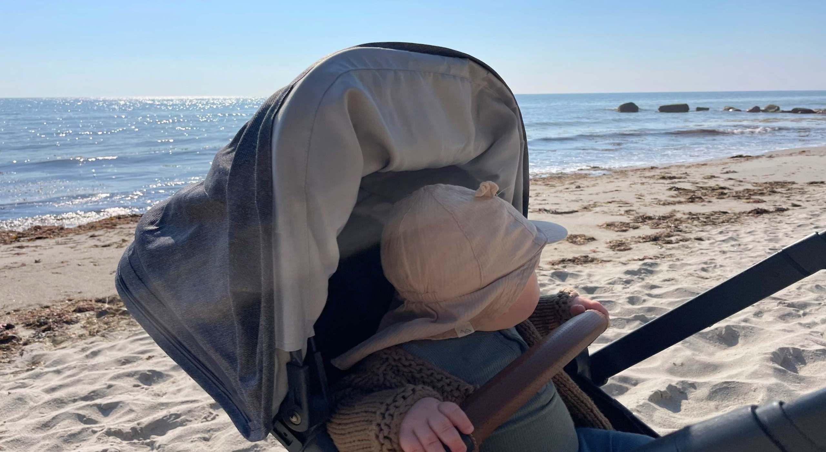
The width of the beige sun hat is 14.5 cm.
